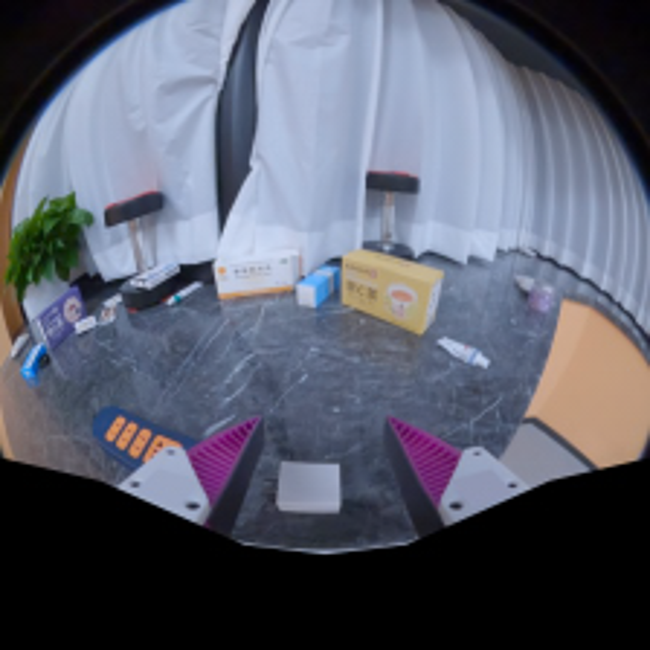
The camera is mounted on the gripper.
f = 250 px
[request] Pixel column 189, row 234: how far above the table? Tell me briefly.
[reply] It's 137 mm up.
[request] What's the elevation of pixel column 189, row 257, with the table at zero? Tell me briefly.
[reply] It's 80 mm up.
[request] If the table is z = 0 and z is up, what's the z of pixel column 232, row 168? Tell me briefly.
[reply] It's 277 mm up.
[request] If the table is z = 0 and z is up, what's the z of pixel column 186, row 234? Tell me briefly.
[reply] It's 137 mm up.
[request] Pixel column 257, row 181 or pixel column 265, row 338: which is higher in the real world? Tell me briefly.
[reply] It's pixel column 257, row 181.
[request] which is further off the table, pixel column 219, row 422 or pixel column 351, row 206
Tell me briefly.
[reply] Pixel column 351, row 206 is higher.
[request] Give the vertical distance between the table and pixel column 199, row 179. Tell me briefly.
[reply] Its height is 267 mm.
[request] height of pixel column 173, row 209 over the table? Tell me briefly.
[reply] It's 206 mm up.
